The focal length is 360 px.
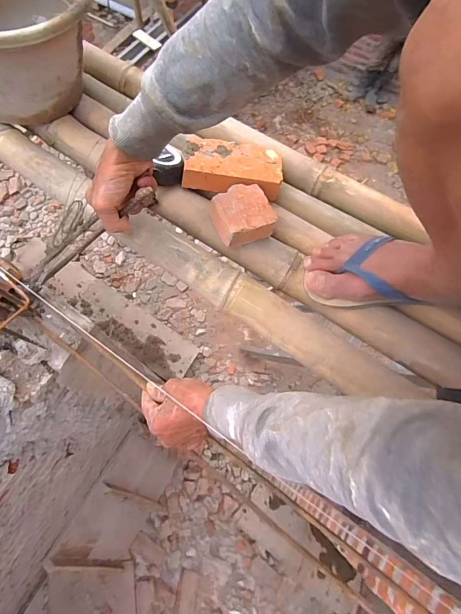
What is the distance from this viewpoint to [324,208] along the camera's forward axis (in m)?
0.60

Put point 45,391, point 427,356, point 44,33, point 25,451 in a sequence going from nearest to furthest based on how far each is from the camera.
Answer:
point 44,33 < point 427,356 < point 45,391 < point 25,451

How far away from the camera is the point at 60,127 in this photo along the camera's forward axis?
1.863 ft

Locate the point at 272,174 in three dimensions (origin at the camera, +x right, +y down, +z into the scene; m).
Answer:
(0.066, -0.214, 0.550)

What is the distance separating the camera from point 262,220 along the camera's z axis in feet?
1.66

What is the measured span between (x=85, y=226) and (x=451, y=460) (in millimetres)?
479

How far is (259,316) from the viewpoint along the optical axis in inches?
20.33

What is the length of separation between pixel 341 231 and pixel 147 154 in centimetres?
33.9

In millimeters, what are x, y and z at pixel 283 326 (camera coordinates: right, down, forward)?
(70, 20, 513)

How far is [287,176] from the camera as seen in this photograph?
60.8 cm

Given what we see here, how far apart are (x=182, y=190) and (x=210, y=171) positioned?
0.195 feet

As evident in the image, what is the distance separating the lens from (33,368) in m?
0.59

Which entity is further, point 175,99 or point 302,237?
point 302,237

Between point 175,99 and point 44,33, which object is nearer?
point 175,99

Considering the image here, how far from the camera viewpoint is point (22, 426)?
628 millimetres

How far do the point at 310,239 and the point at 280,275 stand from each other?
8.1cm

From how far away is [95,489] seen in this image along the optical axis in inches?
81.72

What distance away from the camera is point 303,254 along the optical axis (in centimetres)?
56.3

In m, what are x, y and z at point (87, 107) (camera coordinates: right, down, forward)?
(-0.275, -0.385, 0.605)

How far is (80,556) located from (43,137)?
2.45m

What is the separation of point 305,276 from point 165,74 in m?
0.32

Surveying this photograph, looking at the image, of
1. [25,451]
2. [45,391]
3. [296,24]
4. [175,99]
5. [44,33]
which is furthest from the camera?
[25,451]

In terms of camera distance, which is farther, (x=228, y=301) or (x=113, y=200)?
(x=228, y=301)
